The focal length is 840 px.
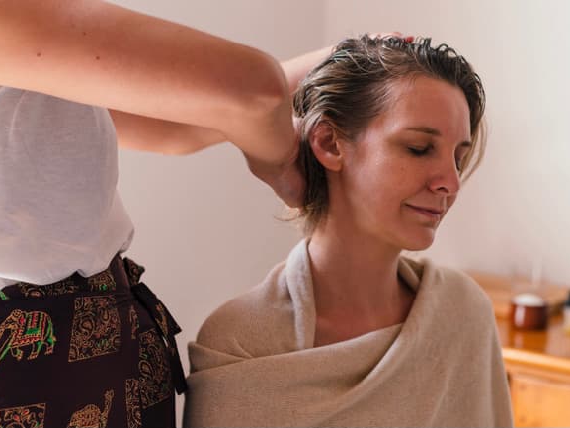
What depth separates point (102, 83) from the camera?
767 millimetres

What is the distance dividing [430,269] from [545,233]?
137 centimetres

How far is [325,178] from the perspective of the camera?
136 cm

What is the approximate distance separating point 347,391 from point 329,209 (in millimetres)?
298

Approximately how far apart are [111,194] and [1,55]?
30 cm

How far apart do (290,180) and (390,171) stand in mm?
149

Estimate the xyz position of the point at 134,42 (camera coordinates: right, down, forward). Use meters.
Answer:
(-0.14, -0.16, 0.76)

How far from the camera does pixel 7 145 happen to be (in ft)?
2.92

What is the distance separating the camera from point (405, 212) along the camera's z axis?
1250 mm

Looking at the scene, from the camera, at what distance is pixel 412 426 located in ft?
4.18

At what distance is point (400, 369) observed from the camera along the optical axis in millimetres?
1288

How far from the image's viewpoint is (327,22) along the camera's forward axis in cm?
301

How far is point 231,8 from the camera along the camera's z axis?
2.56 meters

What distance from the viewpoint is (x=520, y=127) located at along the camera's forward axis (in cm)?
268

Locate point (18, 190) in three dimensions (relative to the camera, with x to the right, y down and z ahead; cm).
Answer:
(-29, -3, 90)

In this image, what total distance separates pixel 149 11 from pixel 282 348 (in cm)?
127

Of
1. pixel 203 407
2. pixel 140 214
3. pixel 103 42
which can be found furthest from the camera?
pixel 140 214

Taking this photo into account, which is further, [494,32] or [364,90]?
[494,32]

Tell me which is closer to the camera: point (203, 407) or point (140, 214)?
point (203, 407)

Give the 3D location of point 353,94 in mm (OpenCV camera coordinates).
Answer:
(105, -185, 1307)

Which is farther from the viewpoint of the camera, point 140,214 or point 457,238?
point 457,238

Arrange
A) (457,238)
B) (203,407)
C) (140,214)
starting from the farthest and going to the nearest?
(457,238) → (140,214) → (203,407)

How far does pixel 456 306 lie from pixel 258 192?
4.76ft
